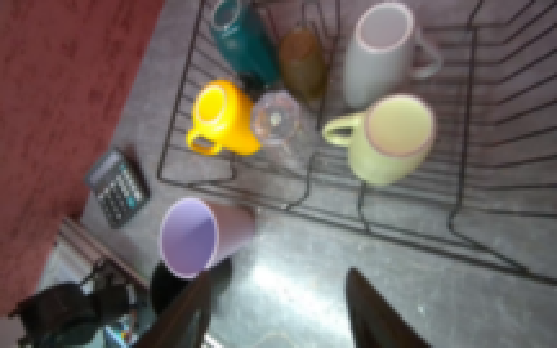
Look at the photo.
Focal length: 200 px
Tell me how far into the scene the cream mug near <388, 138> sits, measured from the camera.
17.9 cm
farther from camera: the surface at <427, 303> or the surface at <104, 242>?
the surface at <104, 242>
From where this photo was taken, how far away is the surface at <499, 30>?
27.1 cm
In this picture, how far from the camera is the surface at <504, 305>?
22.9 cm
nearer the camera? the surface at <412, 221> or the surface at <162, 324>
the surface at <162, 324>
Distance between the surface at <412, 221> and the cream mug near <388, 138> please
15.8 cm
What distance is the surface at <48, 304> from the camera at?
29.1 cm
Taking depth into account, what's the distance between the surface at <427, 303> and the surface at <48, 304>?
53.9 cm
